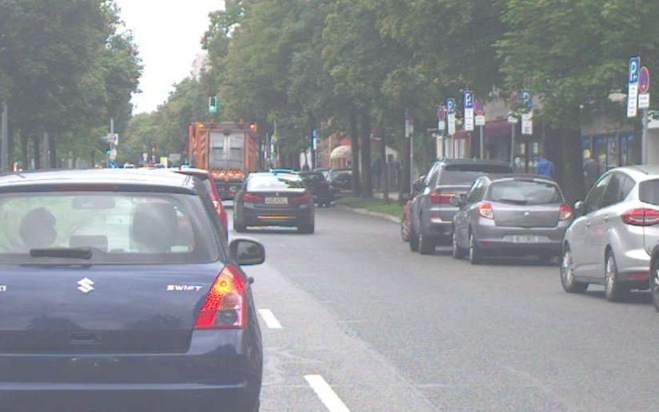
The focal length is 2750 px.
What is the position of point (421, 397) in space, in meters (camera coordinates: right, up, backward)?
(0.61, -1.25, -18.22)

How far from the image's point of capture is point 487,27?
54.5 metres

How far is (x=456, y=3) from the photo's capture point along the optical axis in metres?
53.4

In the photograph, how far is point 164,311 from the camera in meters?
12.5

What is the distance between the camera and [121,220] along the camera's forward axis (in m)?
12.7

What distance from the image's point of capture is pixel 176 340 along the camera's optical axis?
12545 mm

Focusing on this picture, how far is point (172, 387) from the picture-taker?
12.5 m

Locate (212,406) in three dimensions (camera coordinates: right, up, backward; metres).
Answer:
(-0.53, -0.91, -12.50)

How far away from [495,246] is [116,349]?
3264cm

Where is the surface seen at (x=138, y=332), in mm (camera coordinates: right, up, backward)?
(-870, -569, -12503)

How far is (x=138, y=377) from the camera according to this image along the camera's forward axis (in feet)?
40.9

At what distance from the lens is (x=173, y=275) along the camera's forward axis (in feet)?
41.3

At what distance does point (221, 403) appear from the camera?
41.1 ft

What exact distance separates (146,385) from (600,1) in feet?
114
